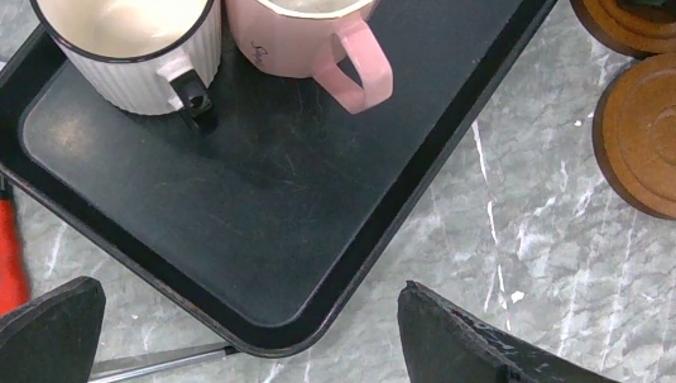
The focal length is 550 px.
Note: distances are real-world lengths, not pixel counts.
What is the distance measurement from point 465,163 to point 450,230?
45 mm

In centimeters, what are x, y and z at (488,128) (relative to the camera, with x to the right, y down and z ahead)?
(9.6, -4.0, 37.1)

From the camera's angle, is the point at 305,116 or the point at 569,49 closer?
the point at 305,116

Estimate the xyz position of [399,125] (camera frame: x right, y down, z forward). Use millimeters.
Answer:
(38, -41, 359)

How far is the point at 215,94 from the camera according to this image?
0.342 metres

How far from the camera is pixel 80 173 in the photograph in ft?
1.045

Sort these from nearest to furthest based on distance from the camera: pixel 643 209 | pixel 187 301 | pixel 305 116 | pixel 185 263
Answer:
pixel 187 301 < pixel 185 263 < pixel 305 116 < pixel 643 209

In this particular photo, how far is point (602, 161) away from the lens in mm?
376

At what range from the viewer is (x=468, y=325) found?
0.358ft

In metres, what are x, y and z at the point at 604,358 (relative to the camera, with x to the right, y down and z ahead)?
(0.167, 0.106, 0.361)

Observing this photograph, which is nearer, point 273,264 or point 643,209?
point 273,264

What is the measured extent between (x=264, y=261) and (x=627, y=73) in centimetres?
26.4

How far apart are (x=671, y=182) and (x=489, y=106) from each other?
12.5 centimetres

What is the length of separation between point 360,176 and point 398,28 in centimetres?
10.2

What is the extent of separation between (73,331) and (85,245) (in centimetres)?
21.7

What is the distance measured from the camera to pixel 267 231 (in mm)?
334

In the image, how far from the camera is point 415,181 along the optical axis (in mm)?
338

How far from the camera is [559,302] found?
1.185 feet

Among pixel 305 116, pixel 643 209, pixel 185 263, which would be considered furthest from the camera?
pixel 643 209

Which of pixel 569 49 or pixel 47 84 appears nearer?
pixel 47 84

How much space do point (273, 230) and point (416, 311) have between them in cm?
21.0

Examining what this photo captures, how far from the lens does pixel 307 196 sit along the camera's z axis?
0.342m

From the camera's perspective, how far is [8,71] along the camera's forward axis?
0.299 m
